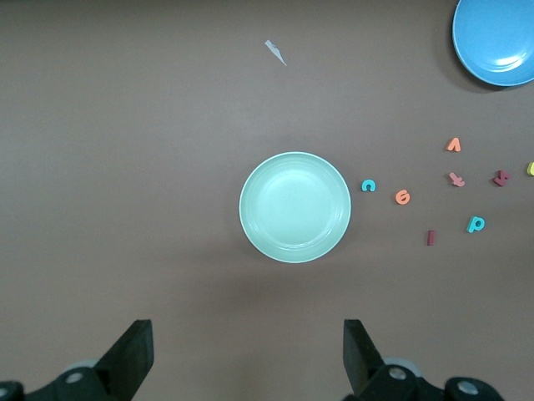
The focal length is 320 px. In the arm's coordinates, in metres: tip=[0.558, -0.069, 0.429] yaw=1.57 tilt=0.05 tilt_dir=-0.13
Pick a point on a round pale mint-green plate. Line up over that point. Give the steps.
Round pale mint-green plate: at (295, 196)
Going straight down, the gripper lands at: (265, 206)
Gap right in the picture ≈ 0.055 m
Gap up in the picture ≈ 0.016 m
Picture right, in the arm's axes = (cos(yaw), sin(yaw)) = (cos(1.57), sin(1.57)) = (0.001, 1.000)
Picture up, in the arm's axes = (-sin(yaw), cos(yaw)) = (-1.000, 0.001)
Move = gap right * picture right + gap up * picture up = 0.055 * (0.001, 1.000) + 0.016 * (-1.000, 0.001) = (-0.016, 0.055) m
Goal = tip + move = (0.558, -0.069) + (-0.016, 0.055) = (0.542, -0.014) m
Distance to move = sqrt((-0.016)^2 + 0.055^2) = 0.057 m
Already lined up (within 0.02 m)? 0.057 >= 0.02, so no
